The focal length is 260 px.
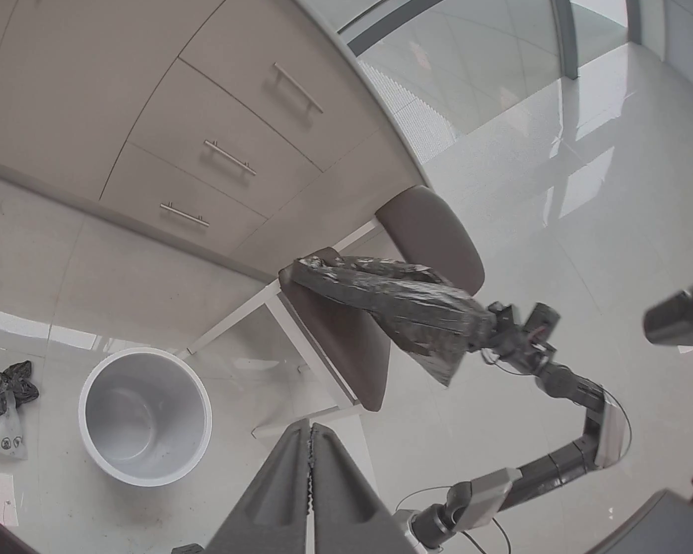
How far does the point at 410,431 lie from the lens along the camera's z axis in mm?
1090

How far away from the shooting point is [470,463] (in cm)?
90.1

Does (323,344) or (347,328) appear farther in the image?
(347,328)

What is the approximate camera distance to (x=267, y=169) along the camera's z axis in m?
0.62

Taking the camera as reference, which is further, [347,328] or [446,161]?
[446,161]

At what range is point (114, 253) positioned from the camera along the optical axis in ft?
1.87

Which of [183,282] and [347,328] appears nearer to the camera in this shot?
[347,328]

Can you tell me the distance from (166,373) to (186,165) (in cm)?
48.2

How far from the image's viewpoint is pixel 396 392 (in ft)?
3.94

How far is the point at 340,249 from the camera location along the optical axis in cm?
82.8

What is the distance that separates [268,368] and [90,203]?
821 millimetres

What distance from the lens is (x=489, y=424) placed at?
0.94 m

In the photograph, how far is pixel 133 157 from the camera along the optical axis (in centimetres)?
44.6

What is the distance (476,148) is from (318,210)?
44.87 inches

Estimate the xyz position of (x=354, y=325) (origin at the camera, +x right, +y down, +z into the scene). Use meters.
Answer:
(0.019, 0.115, 0.606)

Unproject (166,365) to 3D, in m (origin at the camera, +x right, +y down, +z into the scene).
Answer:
(-0.329, 0.164, 0.385)

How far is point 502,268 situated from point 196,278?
1315mm

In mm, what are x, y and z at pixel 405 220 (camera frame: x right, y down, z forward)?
(178, -167, 762)

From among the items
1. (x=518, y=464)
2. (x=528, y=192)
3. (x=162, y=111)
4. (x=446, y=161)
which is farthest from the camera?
(x=446, y=161)

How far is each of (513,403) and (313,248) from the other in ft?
3.43

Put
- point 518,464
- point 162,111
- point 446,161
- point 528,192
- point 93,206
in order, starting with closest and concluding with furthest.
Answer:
point 162,111
point 93,206
point 518,464
point 528,192
point 446,161

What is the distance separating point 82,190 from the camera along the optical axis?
1.419 ft

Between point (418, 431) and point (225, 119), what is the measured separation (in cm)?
135.9
